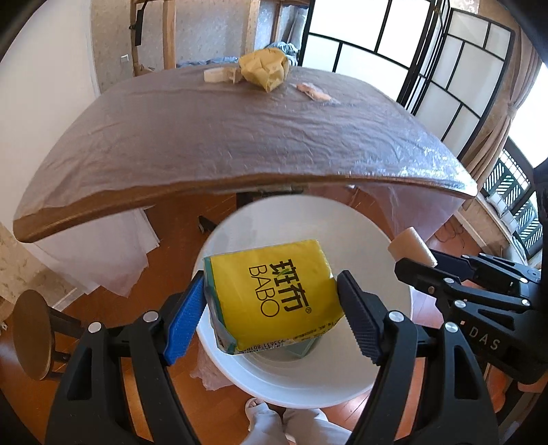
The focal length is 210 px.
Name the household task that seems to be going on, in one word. Cleaning
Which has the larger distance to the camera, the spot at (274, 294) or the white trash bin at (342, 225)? white trash bin
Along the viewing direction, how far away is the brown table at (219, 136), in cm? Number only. 18.4
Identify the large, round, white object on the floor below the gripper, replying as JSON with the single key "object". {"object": "bin"}
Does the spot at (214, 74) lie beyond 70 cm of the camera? No.
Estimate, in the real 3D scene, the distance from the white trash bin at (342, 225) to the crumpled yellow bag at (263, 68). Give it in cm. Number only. 24.7
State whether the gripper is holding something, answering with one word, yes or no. Yes
